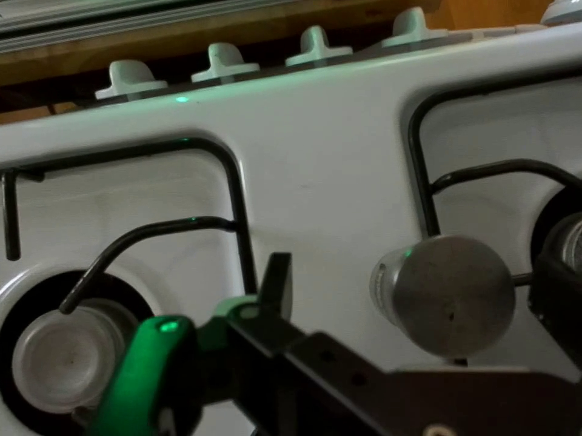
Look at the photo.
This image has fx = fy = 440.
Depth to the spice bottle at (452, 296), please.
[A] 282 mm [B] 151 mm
[B] 151 mm
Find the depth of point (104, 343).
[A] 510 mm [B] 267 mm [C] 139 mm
[B] 267 mm
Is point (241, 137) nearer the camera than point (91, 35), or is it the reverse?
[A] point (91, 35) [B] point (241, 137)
[B] point (241, 137)
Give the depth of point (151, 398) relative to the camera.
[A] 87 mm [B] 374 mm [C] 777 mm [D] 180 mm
[A] 87 mm
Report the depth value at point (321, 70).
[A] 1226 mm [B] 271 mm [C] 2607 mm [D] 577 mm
[B] 271 mm
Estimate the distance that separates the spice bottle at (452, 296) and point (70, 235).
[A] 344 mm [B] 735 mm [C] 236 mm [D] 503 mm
[C] 236 mm
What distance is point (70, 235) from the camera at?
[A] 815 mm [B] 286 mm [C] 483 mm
[B] 286 mm
